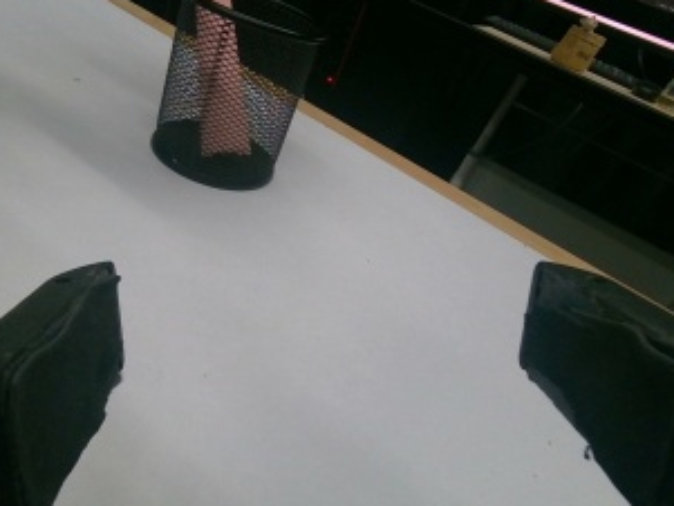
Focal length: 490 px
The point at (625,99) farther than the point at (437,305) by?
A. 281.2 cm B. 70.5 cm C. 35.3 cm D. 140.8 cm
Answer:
B. 70.5 cm
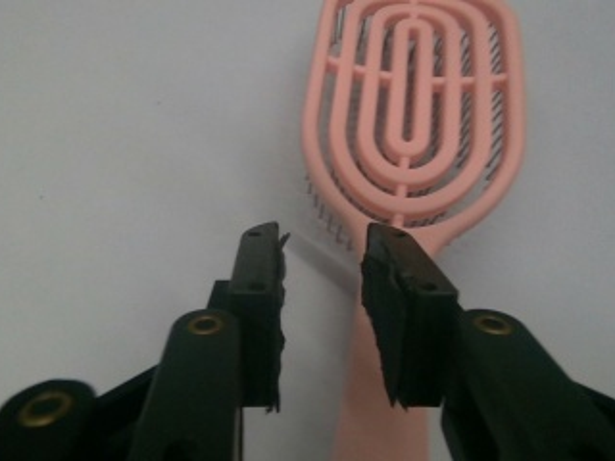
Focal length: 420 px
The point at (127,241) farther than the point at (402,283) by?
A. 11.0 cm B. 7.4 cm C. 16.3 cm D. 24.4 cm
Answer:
B. 7.4 cm
